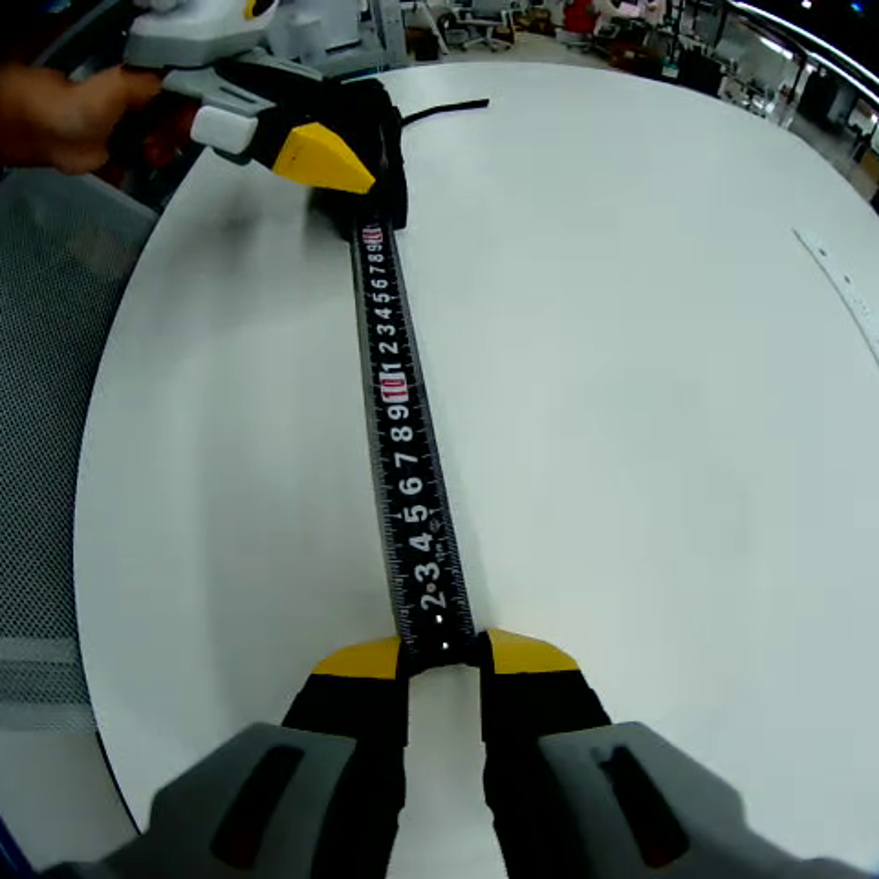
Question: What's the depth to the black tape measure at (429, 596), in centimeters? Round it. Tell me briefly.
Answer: The distance between the lens and the black tape measure at (429, 596) is 11 cm.

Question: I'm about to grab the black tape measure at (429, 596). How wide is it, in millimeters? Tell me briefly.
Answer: Measured across, the black tape measure at (429, 596) comes to 22 mm.

